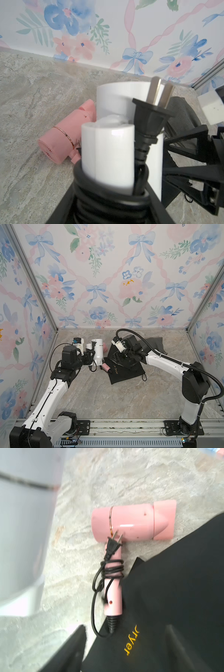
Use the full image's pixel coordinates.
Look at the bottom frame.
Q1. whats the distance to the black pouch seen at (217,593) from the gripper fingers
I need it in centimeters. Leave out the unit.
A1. 17.9

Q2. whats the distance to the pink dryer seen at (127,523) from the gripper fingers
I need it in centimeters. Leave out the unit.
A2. 15.4

